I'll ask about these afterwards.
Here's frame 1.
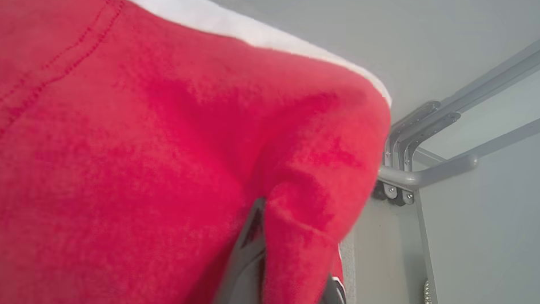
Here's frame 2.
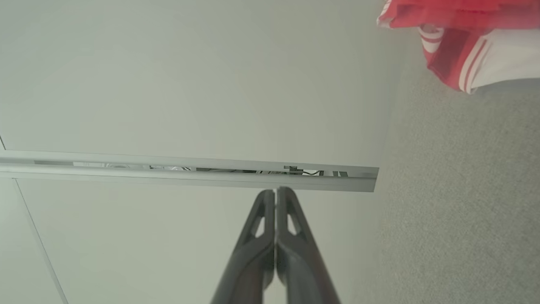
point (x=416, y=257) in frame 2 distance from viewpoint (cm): 29.9
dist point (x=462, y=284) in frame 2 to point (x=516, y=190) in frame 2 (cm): 9.2
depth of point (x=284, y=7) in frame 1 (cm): 51.1
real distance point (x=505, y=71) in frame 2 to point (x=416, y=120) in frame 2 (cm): 16.1
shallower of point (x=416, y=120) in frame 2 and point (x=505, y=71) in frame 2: point (x=505, y=71) in frame 2
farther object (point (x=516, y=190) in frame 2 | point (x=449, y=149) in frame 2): point (x=449, y=149) in frame 2
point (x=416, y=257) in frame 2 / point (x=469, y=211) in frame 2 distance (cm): 10.4
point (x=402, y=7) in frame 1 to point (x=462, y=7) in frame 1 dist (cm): 9.7
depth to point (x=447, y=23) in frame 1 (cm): 49.1
